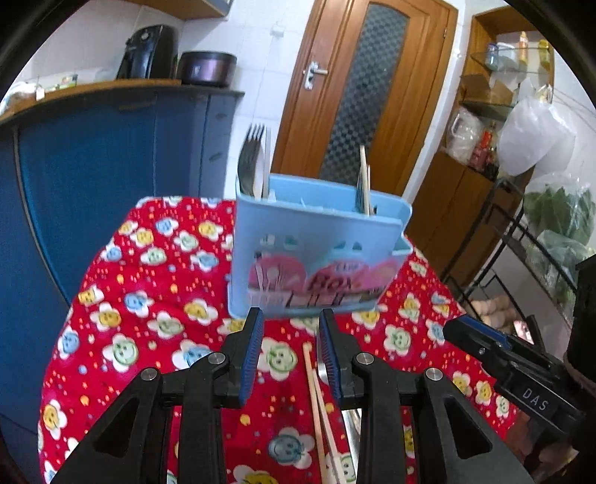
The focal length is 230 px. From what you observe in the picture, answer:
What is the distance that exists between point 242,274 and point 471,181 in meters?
1.054

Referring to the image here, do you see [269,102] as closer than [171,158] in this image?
No

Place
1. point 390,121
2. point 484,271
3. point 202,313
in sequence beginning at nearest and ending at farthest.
point 202,313 < point 484,271 < point 390,121

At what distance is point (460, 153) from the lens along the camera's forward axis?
0.876 meters

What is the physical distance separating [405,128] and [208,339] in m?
1.461

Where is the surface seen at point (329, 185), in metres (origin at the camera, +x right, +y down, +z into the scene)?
(0.037, -0.071, 0.226)

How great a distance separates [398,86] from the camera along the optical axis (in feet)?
3.178

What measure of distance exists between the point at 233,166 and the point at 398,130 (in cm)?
106.1

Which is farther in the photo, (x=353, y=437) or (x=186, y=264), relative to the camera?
(x=186, y=264)

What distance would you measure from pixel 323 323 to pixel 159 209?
1.222 ft

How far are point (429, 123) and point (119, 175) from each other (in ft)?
5.105

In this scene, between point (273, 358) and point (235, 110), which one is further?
point (235, 110)

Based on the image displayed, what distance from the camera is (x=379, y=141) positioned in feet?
3.922

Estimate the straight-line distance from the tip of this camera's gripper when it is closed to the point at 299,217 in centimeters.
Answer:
7.4

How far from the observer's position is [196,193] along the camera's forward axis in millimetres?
1048

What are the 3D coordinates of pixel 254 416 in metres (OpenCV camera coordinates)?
(-0.033, 0.135, 0.156)

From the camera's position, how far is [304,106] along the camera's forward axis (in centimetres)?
110.8

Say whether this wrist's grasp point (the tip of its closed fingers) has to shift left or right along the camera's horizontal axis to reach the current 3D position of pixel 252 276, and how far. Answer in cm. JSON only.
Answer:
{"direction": "left", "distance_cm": 3.6}

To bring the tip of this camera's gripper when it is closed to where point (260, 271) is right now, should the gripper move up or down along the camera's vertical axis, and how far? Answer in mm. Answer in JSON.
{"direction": "up", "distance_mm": 21}

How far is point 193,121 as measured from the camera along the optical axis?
755mm

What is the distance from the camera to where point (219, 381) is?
2.70 inches

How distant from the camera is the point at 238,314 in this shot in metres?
0.237

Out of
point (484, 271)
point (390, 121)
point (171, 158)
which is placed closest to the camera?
point (484, 271)

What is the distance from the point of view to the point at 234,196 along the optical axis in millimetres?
1512

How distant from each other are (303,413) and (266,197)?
0.655ft

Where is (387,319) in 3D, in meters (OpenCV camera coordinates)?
(0.118, 0.080, 0.263)

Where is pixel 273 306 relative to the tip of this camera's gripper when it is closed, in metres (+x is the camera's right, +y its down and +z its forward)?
(-0.020, 0.017, 0.099)
